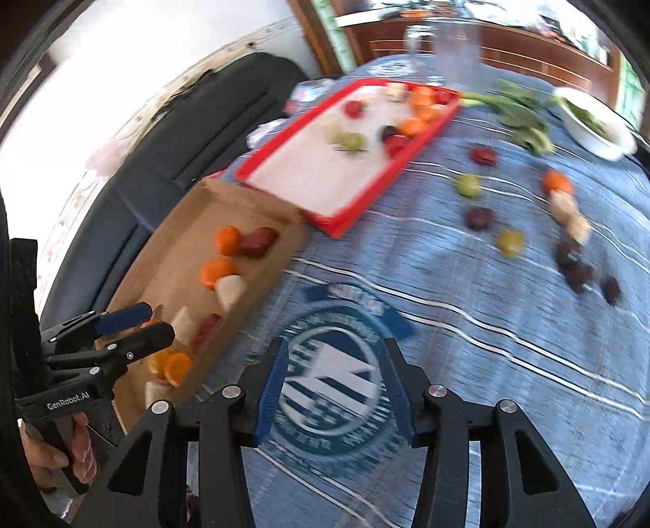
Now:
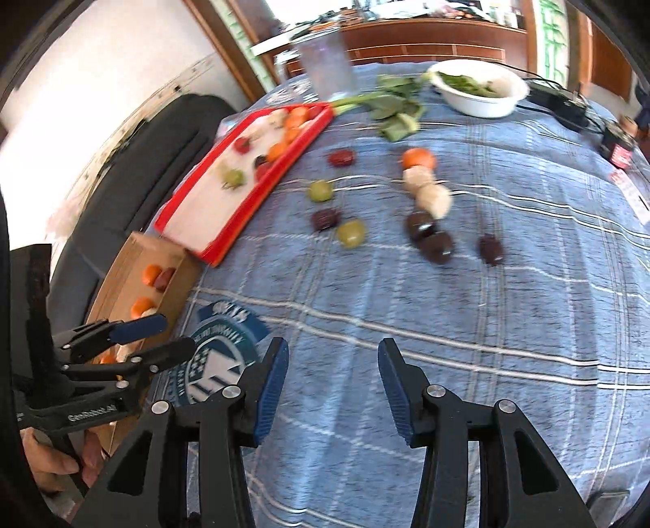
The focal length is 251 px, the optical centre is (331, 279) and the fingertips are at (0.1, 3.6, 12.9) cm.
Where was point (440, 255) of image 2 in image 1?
[580, 286]
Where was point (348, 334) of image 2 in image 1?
[505, 349]
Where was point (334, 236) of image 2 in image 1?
[489, 240]
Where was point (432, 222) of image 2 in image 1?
[578, 253]
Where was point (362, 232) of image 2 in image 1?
[520, 244]
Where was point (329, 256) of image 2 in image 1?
[486, 260]
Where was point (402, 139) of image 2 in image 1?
[542, 157]
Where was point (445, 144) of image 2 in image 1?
[578, 176]
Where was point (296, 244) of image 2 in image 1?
[447, 237]
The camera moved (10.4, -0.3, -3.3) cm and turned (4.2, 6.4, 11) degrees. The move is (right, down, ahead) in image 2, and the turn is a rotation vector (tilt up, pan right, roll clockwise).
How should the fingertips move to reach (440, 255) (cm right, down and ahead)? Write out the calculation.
Same point in image 1: (580, 286)
Lens distortion: too large to triangulate
Depth ≈ 17.5 cm
Right of the camera ≈ 8.3 cm
Down from the camera ≈ -1.8 cm
From the fingertips = (right, down, depth) − fingertips = (8.3, -1.8, 17.5) − (0.1, 3.6, 12.9) = (8.2, -5.4, 4.6) cm
Between the fingers? no
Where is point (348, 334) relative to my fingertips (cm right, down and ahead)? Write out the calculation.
Same point in image 1: (505, 349)
Lens distortion: too large to triangulate
Depth ≈ 18.5 cm
Right of the camera = (x − centre x) × depth / focal length = (348 − 331) × 18.5 / 251 = 1.3 cm
Down from the camera = (y − centre y) × depth / focal length = (334 − 279) × 18.5 / 251 = 4.1 cm
From the fingertips = (right, down, depth) − fingertips = (1.3, 4.1, 18.5) − (0.1, 3.6, 12.9) = (1.2, 0.5, 5.6) cm
Between the fingers? no
